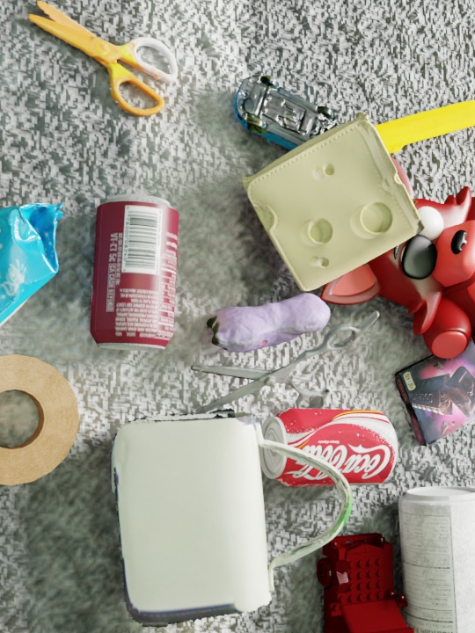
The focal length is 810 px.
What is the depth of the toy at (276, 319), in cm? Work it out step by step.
Edges: (212, 334), (330, 312)
Real span across the view ≈ 9.8 cm
Span in the image = √((330 − 212)² + (334 − 312)²) = 120 px
Depth = focal length × real span / span in the image = 810 × 9.8 / 120 = 66.2 cm
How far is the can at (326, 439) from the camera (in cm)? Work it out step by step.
Edges: (260, 453), (399, 453)
Real span across the view ≈ 11.6 cm
Span in the image = 399 − 260 = 139 px
Depth = focal length × real span / span in the image = 810 × 11.6 / 139 = 67.6 cm
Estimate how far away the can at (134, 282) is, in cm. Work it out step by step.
Edges: (138, 196), (131, 348)
Real span across the view ≈ 11.8 cm
Span in the image = √((138 − 131)² + (348 − 196)²) = 152 px
Depth = focal length × real span / span in the image = 810 × 11.8 / 152 = 62.9 cm
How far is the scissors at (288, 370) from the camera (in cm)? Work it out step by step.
Edges: (190, 368), (380, 312)
Real span across the view ≈ 15.9 cm
Span in the image = √((380 − 190)² + (368 − 312)²) = 198 px
Depth = focal length × real span / span in the image = 810 × 15.9 / 198 = 65.0 cm
